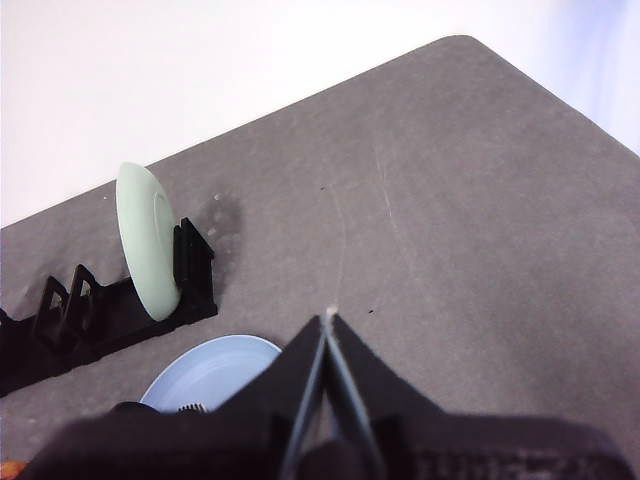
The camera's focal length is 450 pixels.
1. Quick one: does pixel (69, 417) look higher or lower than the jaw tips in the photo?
Lower.
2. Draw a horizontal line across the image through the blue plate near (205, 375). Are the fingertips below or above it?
Above.
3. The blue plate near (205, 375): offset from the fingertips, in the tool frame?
Left 14.1 centimeters, down 26.5 centimeters and forward 31.6 centimeters.
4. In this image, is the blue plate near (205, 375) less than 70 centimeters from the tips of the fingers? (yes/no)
Yes.
